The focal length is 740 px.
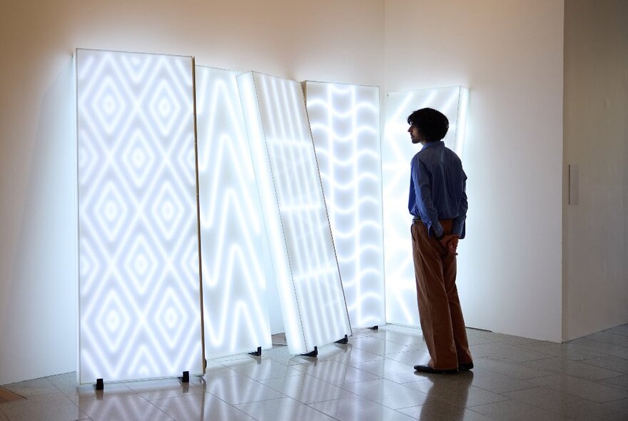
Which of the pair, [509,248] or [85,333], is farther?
[509,248]

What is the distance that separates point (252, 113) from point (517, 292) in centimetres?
239

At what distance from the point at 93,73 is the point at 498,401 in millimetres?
2897

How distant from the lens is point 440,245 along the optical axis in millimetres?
4465

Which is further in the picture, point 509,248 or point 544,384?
point 509,248

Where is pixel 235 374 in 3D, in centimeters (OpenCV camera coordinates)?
(-47, 99, 443)

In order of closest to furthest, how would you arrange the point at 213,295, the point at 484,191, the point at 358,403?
the point at 358,403
the point at 213,295
the point at 484,191

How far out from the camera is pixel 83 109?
421cm

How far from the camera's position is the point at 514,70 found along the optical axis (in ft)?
18.1

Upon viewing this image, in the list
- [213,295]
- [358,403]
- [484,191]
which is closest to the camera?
[358,403]

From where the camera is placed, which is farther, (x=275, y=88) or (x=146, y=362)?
(x=275, y=88)

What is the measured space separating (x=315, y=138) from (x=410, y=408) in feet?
8.16

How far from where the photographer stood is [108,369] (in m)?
4.16

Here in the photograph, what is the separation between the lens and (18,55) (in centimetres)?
428

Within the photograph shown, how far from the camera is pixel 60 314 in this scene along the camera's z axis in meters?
4.48

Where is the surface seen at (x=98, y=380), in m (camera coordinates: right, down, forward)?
(-1.20, 0.95, 4.12)

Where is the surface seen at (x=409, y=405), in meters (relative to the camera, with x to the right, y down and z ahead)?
(0.49, 1.00, 3.78)

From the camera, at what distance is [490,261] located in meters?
5.70

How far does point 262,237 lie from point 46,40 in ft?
6.74

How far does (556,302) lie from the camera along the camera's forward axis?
531 cm

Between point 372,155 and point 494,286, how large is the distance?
1.39m

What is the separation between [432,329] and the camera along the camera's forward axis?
445cm

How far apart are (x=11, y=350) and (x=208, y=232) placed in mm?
1361
